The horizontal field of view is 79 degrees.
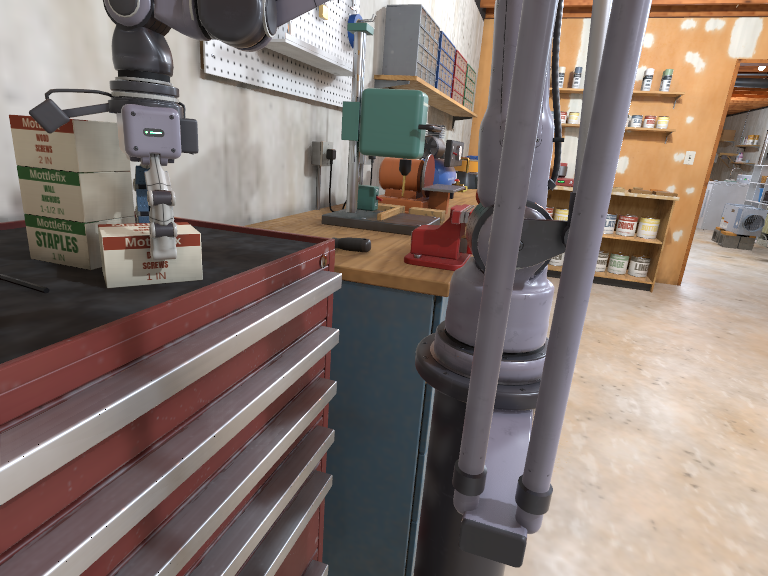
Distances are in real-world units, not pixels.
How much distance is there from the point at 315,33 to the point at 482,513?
1532 mm

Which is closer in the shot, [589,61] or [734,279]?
[589,61]

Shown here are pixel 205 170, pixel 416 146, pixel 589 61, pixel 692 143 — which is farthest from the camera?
pixel 692 143

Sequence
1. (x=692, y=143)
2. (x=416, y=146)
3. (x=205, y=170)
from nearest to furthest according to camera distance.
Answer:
(x=205, y=170)
(x=416, y=146)
(x=692, y=143)

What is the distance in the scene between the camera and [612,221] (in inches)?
173.82

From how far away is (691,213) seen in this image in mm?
4456

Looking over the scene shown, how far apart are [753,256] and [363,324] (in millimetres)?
7742

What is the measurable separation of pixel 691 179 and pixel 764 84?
288.7 cm

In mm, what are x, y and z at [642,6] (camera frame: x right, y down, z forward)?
(125, -136, 225)

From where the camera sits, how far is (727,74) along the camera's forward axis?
4101 millimetres

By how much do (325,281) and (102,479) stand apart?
366 millimetres

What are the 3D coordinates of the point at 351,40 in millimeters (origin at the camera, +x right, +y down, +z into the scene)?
(-118, -896, 1683)

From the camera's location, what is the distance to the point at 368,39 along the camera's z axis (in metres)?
1.944

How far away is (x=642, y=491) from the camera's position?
5.496 feet

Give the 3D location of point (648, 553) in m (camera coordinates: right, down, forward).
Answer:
(0.802, 0.805, 1.409)

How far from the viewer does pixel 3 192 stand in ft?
2.328

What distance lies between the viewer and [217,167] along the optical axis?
3.831 feet

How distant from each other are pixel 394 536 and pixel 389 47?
1.950 meters

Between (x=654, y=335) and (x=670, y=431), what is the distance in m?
1.344

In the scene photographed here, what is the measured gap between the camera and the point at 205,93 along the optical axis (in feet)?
3.565

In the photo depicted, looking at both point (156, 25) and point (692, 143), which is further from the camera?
point (692, 143)

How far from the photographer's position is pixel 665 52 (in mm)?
4200

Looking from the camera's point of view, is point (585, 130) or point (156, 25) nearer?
point (585, 130)
